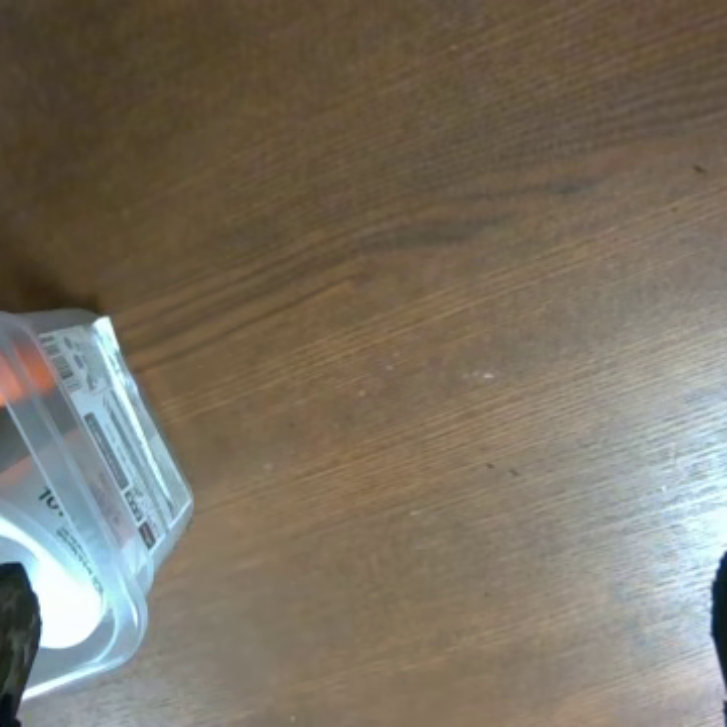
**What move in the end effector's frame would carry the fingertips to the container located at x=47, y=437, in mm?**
97 millimetres to the left, 37 millimetres down, 107 millimetres forward.

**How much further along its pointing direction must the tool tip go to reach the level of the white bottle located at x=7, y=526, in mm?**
95 millimetres.

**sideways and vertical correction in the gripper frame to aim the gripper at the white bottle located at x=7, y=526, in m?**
0.110 metres to the left, 0.064 metres down.

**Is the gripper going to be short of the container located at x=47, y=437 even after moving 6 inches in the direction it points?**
No.

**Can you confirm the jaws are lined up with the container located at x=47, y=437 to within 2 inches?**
No.

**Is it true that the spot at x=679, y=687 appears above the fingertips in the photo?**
No.

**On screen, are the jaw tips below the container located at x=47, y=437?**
Yes.

